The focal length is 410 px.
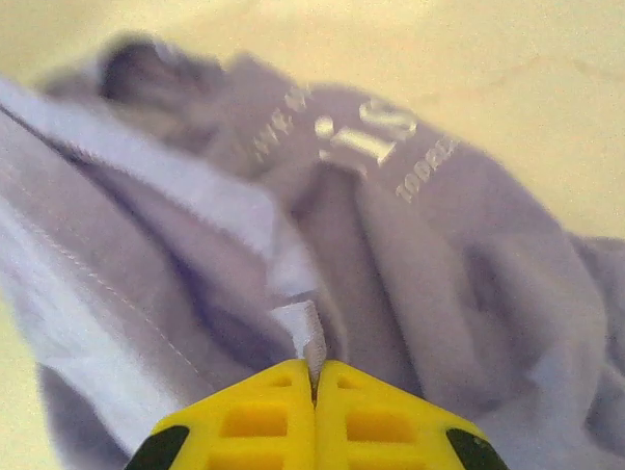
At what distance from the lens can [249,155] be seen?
0.221 metres

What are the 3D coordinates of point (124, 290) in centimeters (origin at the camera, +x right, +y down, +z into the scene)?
(-5.9, 1.7, 12.7)

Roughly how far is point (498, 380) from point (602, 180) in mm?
160

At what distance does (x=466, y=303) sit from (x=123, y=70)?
0.239m

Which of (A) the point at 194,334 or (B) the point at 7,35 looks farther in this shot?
(B) the point at 7,35

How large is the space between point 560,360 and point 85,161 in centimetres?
18.1

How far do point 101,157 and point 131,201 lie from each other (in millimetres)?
17

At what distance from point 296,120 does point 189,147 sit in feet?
0.200

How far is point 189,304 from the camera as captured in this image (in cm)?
13.6

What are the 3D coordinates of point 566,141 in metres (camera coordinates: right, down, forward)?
(0.155, -0.057, 0.247)

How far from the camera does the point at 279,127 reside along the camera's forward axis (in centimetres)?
23.0

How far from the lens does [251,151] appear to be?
0.223 m

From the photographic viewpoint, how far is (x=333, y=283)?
0.179m

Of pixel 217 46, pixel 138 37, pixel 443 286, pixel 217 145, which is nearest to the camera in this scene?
pixel 443 286

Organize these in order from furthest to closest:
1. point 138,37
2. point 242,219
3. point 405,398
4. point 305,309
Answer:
point 138,37 → point 242,219 → point 305,309 → point 405,398

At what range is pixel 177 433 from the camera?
0.062 m

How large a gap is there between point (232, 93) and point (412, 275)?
0.155 m

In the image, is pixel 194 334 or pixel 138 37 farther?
pixel 138 37

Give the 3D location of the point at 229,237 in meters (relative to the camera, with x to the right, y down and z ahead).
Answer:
(-0.026, 0.001, 0.129)

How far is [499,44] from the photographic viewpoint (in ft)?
0.873

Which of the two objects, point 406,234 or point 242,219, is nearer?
point 242,219

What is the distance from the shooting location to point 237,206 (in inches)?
5.02

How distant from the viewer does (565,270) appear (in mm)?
173
